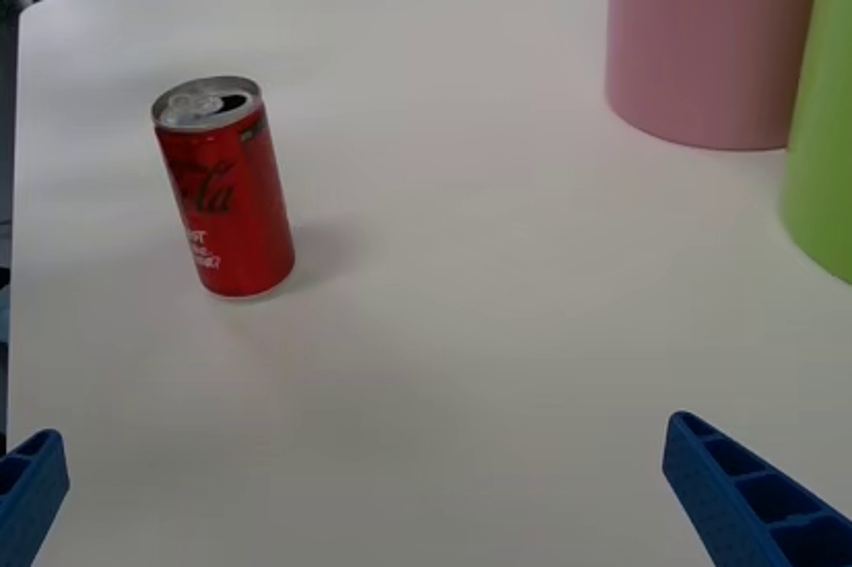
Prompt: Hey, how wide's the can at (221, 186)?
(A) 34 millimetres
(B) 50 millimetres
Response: (B) 50 millimetres

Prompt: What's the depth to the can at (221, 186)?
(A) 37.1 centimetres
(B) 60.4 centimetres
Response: (A) 37.1 centimetres

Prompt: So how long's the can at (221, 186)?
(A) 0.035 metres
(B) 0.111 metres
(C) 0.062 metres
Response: (B) 0.111 metres

